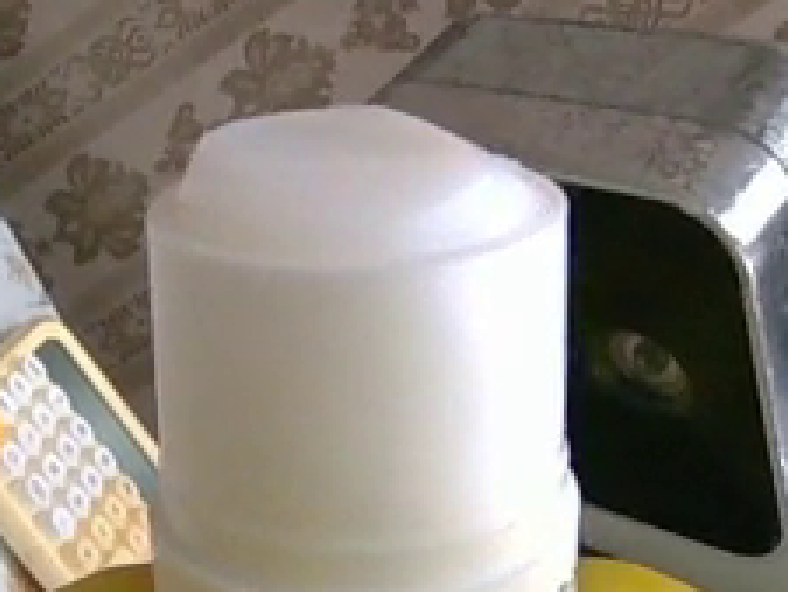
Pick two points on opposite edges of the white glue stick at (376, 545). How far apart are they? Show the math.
Physical size ≈ 2.3 cm
Edge pixels: (154, 550), (574, 542)
Apparent size = √((574 - 154)² + (550 - 542)²) = 420 px
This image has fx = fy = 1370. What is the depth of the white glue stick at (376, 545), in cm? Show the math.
Depth = focal length · physical size / apparent size = 1370 · 2.3 / 420 = 7.5 cm
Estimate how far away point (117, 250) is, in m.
0.812
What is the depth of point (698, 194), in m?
0.101
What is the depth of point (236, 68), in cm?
78.4
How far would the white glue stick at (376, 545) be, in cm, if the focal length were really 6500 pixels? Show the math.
Depth = focal length · physical size / apparent size = 6500 · 2.3 / 420 = 35.6 cm
